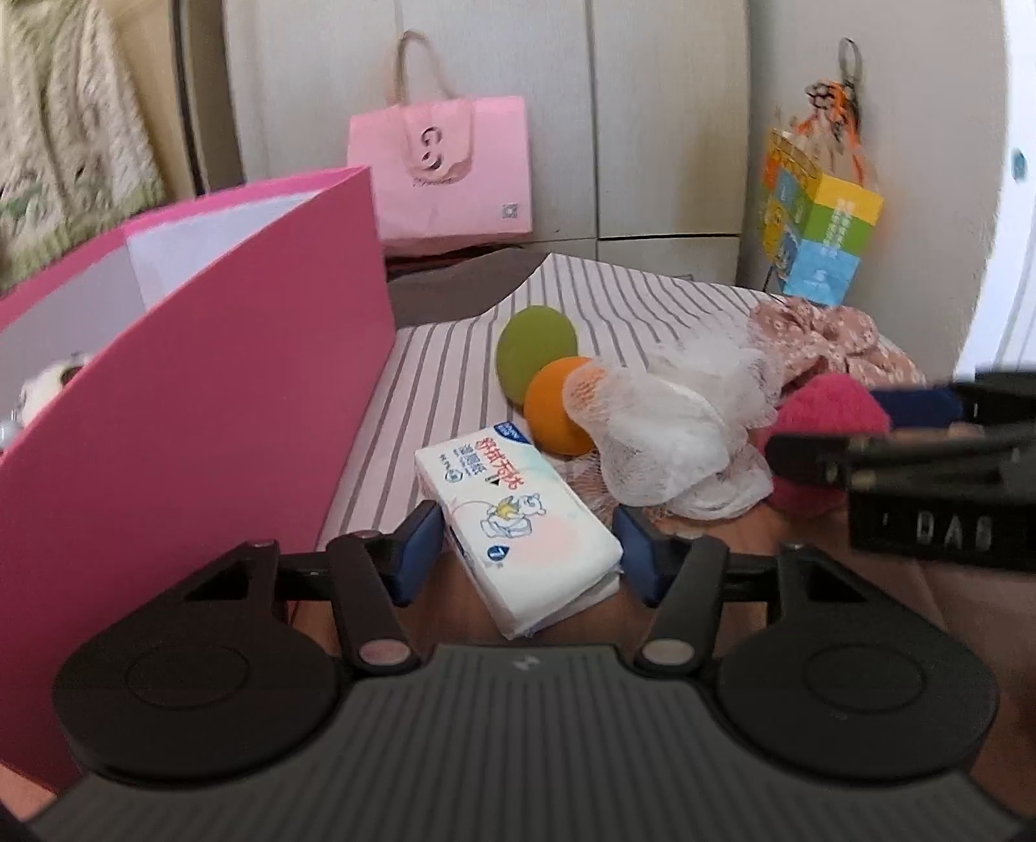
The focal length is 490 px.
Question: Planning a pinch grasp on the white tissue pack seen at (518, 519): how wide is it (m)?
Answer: In reality, the white tissue pack seen at (518, 519) is 0.042 m wide.

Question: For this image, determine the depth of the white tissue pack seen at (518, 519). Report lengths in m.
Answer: The estimated depth of the white tissue pack seen at (518, 519) from the camera is 0.147 m.

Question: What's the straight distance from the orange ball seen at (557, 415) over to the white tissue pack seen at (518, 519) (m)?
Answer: The direct distance between the orange ball seen at (557, 415) and the white tissue pack seen at (518, 519) works out to 0.048 m.

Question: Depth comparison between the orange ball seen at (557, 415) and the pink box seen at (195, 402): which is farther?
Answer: Seen from the camera, of the orange ball seen at (557, 415) and the pink box seen at (195, 402) the further one is the orange ball.

